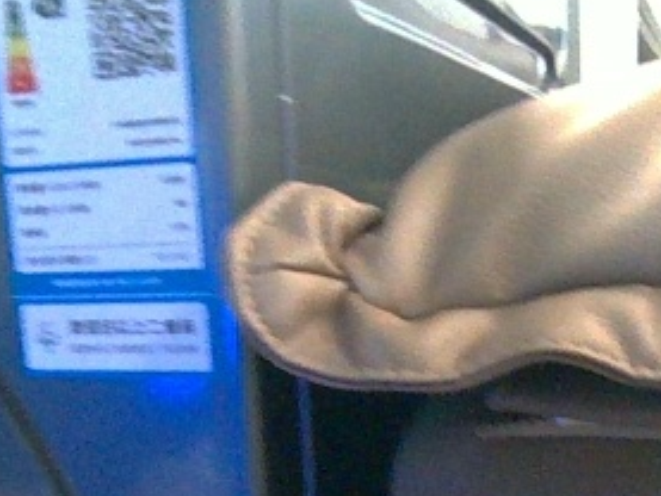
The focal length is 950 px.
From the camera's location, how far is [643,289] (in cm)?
23.0

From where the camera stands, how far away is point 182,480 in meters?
0.28

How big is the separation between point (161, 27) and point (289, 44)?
4.1 cm

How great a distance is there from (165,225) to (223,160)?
0.080 feet

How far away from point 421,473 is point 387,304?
6.3cm

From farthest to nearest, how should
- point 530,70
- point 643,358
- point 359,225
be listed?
point 530,70
point 359,225
point 643,358

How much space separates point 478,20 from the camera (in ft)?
1.62

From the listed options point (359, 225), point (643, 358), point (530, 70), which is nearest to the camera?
point (643, 358)

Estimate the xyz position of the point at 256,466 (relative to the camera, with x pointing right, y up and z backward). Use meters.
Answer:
(-0.021, -0.063, -0.273)

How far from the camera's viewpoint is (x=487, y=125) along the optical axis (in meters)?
0.28

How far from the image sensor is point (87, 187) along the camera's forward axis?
0.28m

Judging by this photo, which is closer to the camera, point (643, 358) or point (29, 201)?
point (643, 358)

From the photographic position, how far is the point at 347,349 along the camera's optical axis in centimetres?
23.6

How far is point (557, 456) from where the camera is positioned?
0.846ft

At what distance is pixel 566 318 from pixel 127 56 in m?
0.14

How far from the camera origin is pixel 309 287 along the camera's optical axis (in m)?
0.24

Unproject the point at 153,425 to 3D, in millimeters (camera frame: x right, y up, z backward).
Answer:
(-51, -52, -280)

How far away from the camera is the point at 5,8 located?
0.937 ft

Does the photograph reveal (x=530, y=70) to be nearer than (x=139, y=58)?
No

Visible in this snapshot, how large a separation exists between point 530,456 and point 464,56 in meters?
0.25

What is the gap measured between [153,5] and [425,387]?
125 millimetres

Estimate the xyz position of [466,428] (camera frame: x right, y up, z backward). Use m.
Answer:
(0.040, -0.053, -0.274)

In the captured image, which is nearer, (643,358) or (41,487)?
(643,358)
